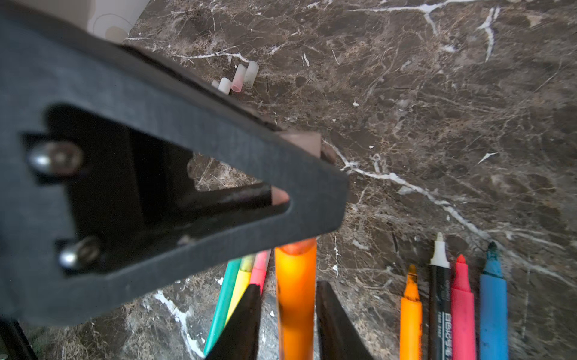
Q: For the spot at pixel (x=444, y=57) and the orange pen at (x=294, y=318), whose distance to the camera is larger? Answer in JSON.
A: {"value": "spot at pixel (x=444, y=57)"}
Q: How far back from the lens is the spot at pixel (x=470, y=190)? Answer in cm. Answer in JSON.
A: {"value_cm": 18.6}
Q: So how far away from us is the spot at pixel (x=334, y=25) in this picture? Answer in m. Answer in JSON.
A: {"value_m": 0.294}
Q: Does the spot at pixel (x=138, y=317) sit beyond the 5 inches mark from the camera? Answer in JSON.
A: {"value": true}
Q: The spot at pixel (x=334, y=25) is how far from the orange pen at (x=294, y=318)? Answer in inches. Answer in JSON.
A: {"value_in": 13.5}
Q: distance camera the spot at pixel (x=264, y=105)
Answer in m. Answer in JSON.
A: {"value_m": 0.289}
